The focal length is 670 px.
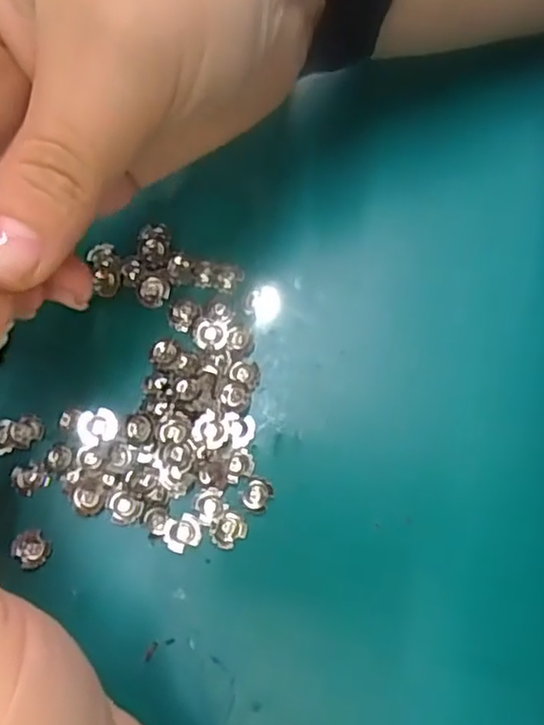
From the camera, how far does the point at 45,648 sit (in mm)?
118

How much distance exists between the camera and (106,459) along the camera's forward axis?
205 millimetres

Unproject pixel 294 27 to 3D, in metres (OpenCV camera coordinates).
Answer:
(0.006, -0.086, 0.169)

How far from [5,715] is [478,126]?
0.798 ft

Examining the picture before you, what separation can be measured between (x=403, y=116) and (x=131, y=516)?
169mm

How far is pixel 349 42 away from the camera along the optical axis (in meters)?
0.187

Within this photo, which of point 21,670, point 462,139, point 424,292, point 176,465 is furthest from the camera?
point 424,292

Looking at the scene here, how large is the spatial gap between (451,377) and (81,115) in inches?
8.60

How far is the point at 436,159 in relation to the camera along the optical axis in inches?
10.33

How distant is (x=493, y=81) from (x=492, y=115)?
1.4cm

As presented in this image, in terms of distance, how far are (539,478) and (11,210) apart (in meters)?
0.249

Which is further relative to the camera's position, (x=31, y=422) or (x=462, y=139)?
(x=462, y=139)

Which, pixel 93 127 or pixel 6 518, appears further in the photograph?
pixel 6 518

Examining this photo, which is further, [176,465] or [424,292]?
[424,292]

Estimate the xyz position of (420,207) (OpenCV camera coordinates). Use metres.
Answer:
(0.062, -0.065, 0.276)

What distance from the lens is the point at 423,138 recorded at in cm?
25.4

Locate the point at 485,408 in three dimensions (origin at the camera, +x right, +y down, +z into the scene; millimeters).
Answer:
(98, 21, 304)

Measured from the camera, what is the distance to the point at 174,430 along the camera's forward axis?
0.204m

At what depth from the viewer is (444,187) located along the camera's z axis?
272 mm

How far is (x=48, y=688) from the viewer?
0.114 meters

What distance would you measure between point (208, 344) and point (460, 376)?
0.141 m

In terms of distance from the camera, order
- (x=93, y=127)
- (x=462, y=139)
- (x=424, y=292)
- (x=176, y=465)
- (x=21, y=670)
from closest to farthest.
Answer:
(x=21, y=670)
(x=93, y=127)
(x=176, y=465)
(x=462, y=139)
(x=424, y=292)

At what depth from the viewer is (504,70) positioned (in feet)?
0.795
